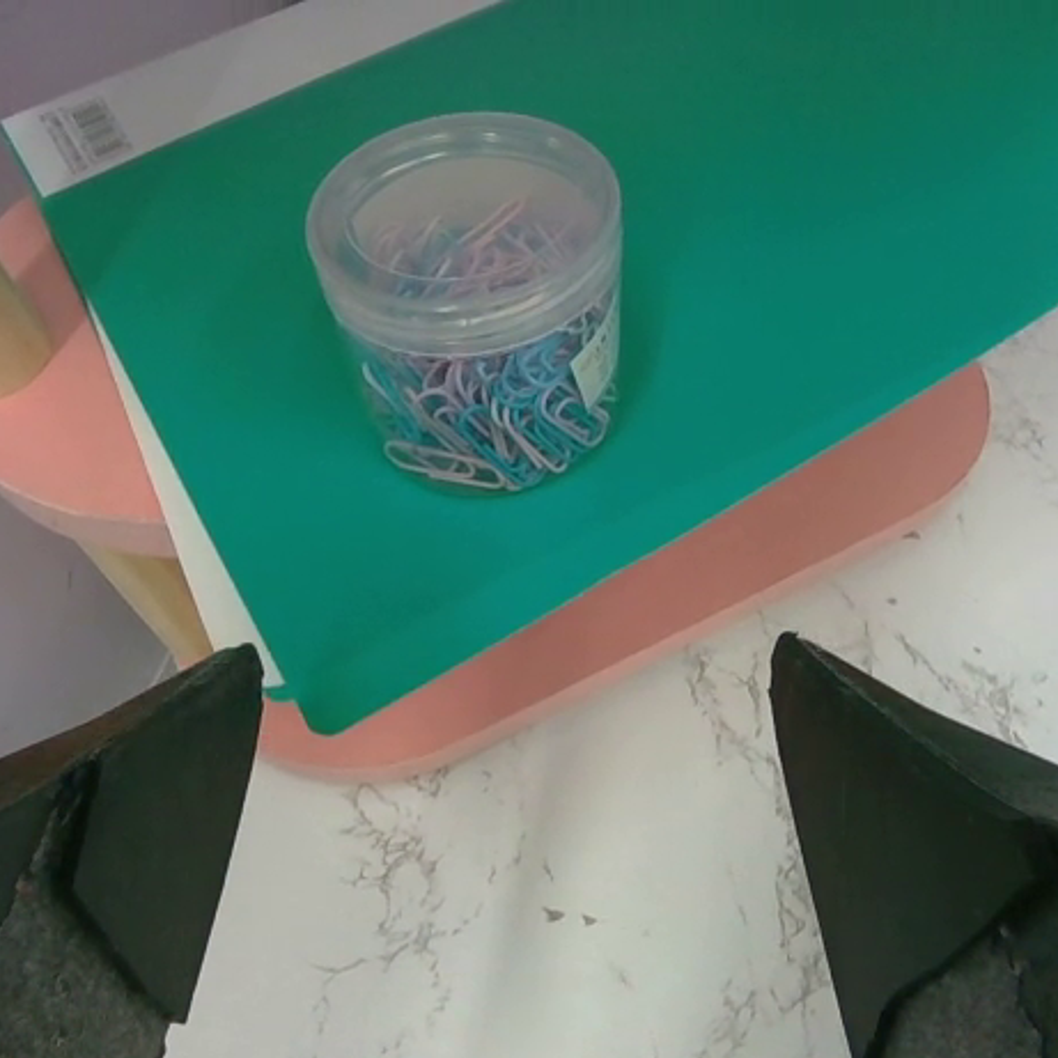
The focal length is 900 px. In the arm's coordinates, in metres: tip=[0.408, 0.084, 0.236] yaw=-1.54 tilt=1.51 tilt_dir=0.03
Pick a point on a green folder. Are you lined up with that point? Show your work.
Green folder: pixel (868, 189)
Where the gripper would land if lowered straight down: (564, 962)
Gap right in the image ≈ 0.091 m
Gap up in the image ≈ 0.140 m
Image right, in the arm's axes = (cos(yaw), sin(yaw)) = (cos(-1.54), sin(-1.54)) = (0.031, -1.000)
Image up, in the arm's axes = (-sin(yaw), cos(yaw)) = (1.000, 0.031)
Move = gap right × image right + gap up × image up = 0.091 × (0.031, -1.000) + 0.140 × (1.000, 0.031) = (0.143, -0.087) m
Target = tip + move = (0.408, 0.084) + (0.143, -0.087) = (0.551, -0.003) m
Distance to move = √(0.143² + (-0.087)²) = 0.167 m
Lined up (within 0.02 m)? 0.167 ≥ 0.02, so no
